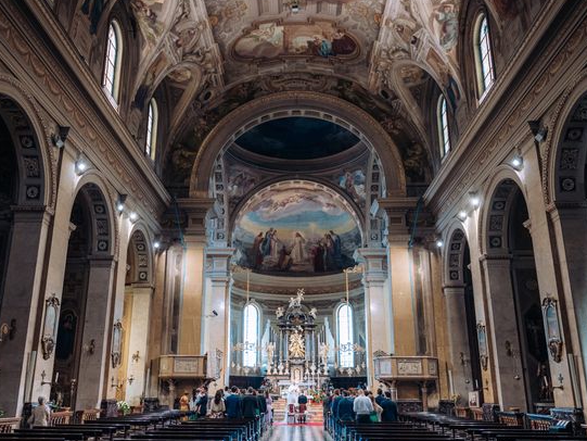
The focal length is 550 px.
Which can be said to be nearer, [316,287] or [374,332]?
[374,332]

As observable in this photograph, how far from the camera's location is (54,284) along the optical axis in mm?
11643

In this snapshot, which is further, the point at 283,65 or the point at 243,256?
the point at 243,256

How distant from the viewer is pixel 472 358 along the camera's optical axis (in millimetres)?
18292

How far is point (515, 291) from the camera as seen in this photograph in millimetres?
14718

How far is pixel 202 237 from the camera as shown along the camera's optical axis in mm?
20784

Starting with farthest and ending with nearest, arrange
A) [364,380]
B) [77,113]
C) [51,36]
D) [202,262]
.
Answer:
[364,380] > [202,262] > [77,113] > [51,36]

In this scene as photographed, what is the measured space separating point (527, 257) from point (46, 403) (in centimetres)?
1225

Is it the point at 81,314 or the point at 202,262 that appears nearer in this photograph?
the point at 81,314

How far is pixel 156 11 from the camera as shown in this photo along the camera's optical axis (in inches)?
635

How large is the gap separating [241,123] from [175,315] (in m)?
8.05

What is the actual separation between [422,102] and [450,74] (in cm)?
352

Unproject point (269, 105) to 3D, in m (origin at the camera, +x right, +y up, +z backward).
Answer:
(-0.97, 4.65, -22.36)

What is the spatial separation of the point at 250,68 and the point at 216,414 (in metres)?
12.8

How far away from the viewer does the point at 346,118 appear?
22.0 metres

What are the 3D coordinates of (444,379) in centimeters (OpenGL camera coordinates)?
(514, -542, -1865)

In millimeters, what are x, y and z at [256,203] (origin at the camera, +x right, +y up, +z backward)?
(-2187, 993, -32435)

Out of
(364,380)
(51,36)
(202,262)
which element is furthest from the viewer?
(364,380)

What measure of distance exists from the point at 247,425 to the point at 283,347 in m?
24.5

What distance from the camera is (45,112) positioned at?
11294mm

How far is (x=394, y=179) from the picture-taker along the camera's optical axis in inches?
839

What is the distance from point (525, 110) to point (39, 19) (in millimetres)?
10314

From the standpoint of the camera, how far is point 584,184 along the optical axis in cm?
1101
